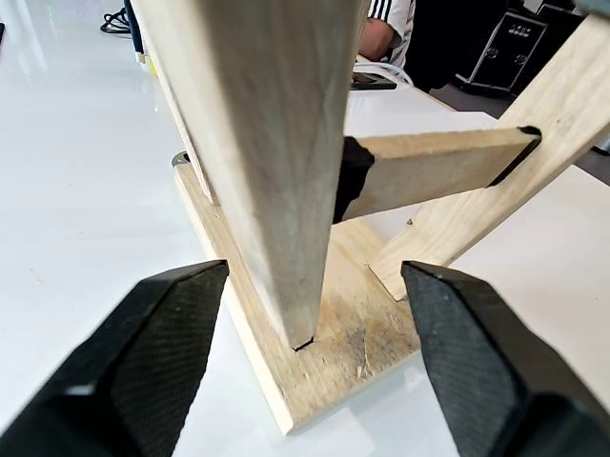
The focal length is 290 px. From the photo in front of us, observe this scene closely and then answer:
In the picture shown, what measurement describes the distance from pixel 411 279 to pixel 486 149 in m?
0.05

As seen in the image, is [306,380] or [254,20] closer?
[254,20]

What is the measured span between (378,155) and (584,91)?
84 millimetres

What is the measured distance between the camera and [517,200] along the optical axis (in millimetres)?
122

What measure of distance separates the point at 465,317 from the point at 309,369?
11.3cm

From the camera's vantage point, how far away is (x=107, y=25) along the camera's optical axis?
612mm

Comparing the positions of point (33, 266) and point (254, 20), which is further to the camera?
point (33, 266)

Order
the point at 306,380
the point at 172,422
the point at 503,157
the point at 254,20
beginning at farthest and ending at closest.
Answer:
the point at 306,380 → the point at 503,157 → the point at 172,422 → the point at 254,20

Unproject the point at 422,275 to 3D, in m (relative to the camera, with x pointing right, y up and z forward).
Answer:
(0.032, -0.007, 0.082)

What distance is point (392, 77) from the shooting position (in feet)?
2.45

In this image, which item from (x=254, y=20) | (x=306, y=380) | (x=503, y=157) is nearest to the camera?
(x=254, y=20)

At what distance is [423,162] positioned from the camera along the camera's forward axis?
8.5cm

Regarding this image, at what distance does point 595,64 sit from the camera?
0.301 ft

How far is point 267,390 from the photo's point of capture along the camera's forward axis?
157mm

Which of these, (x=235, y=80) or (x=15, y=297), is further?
(x=15, y=297)

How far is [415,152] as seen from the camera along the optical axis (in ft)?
0.26

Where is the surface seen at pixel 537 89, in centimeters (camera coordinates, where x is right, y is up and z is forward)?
(8.5, 6.0, 10.8)

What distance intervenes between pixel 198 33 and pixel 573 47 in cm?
12.5

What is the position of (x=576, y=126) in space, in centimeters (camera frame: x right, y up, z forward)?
(9.3, 4.3, 10.0)

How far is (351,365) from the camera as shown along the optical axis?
0.16 meters

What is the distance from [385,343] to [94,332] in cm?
15.5

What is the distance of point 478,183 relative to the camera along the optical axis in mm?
116
